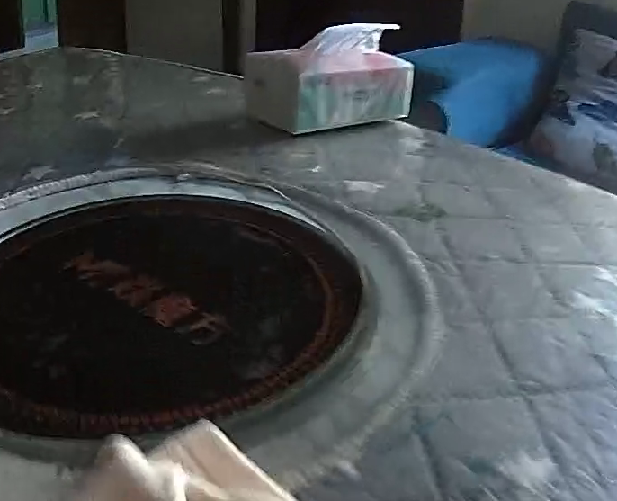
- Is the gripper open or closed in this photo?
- It cannot be determined with certainty, as the pale shapes at the bottom edge do not clearly show the state of a gripper.
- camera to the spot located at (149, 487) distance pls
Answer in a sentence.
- The range from the camera to the spot located at (149, 487) is 0.178 m.
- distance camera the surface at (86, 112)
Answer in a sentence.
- Seen from the camera, the surface at (86, 112) lies at a depth of 0.593 m.
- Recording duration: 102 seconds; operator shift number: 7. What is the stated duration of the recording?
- The stated duration of the recording is 102 seconds.
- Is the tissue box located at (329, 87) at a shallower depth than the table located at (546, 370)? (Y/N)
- N
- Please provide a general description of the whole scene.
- A table with a greyish, quilted-looking covering has a round dark panel set into it, bearing reddish markings. A tissue box with a tissue protruding stands towards the far side, and a blue seat with a patterned cushion is visible behind the table. Pale beige shapes appear at the bottom edge of the view.
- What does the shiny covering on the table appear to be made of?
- Plastic or vinyl
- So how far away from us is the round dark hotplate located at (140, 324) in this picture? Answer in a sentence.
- The z-distance from the camera to the round dark hotplate located at (140, 324) is 0.312 m.
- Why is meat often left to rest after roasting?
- Resting allows the juices to redistribute, so that fewer are lost when the meat is carved.
